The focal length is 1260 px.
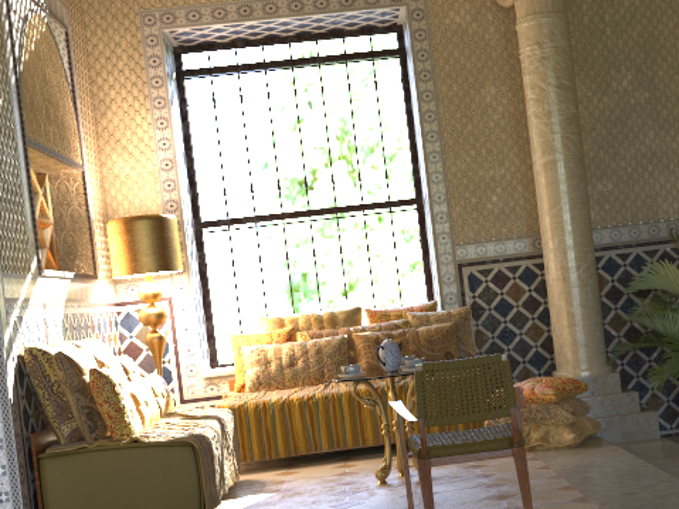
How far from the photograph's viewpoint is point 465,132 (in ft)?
47.9

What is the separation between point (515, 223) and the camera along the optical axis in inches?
573

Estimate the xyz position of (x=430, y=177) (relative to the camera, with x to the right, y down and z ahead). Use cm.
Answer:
(106, -89, 1457)

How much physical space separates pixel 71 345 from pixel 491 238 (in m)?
5.43

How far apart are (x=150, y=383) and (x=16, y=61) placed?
10.1ft

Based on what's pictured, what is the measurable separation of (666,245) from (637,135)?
1.35 metres

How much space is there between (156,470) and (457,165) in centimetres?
612

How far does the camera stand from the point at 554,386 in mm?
12148

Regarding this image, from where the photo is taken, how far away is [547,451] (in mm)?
11888

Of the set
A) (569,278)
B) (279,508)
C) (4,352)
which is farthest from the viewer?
(569,278)

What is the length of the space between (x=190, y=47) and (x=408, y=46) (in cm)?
272

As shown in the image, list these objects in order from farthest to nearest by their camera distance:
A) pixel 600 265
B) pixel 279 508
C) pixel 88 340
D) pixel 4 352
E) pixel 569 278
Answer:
pixel 600 265
pixel 569 278
pixel 88 340
pixel 279 508
pixel 4 352

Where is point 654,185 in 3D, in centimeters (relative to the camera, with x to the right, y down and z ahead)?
(370, -82, 1455)

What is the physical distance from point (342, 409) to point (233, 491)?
1.73 m

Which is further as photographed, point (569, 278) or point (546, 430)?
point (569, 278)

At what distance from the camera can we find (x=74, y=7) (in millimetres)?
14217

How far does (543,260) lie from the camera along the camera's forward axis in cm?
1452

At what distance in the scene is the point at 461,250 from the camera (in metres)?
14.5

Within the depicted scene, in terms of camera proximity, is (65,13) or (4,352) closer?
(4,352)

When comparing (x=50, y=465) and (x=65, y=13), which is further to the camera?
(x=65, y=13)

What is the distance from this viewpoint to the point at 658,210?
14.5 meters

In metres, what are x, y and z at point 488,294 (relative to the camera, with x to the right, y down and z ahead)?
(1.73, 0.46, 14.51)

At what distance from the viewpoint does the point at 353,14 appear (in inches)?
584
